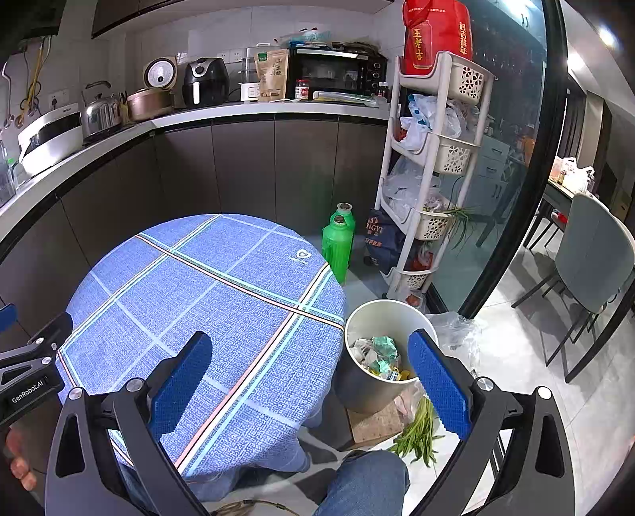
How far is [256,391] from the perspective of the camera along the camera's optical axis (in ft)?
0.864

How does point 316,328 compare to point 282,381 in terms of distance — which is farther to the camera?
point 316,328

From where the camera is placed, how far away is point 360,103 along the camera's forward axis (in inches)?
43.02

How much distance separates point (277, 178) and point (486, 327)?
135.9cm

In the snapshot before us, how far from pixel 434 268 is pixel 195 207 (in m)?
1.266

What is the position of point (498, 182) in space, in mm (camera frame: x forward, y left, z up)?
(659, -638, 274)

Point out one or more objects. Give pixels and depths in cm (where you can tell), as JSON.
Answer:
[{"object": "chair", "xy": [589, 258]}, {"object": "wooden board", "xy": [374, 422], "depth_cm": 51.8}, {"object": "white basket rack", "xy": [434, 159], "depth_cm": 69.8}, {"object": "white trash bin", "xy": [358, 390], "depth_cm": 44.1}]

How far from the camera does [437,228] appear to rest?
88.0 centimetres

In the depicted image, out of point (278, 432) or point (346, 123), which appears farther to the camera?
point (346, 123)

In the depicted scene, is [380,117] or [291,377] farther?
[380,117]

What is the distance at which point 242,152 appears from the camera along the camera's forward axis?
1088 millimetres

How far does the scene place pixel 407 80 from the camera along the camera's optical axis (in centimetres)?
70.4

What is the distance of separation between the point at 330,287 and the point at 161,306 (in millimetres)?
296

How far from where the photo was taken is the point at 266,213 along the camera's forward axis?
133.1 cm

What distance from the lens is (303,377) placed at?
0.284 m

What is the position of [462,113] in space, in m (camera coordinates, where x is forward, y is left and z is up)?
(0.628, -0.503, 0.504)

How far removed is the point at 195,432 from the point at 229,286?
251 millimetres

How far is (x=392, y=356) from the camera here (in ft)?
1.591
